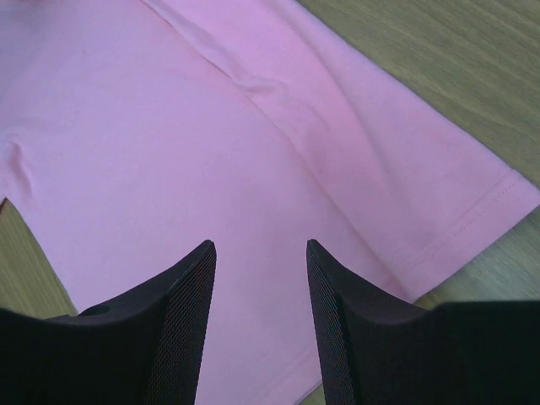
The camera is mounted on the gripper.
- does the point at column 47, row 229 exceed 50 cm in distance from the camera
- No
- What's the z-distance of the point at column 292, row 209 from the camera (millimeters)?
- 252 mm
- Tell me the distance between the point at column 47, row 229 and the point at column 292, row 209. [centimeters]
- 27.8 cm
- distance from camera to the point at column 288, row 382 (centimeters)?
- 24.5 cm
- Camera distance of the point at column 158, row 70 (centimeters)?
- 31.0 cm
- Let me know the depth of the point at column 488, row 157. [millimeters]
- 201 mm
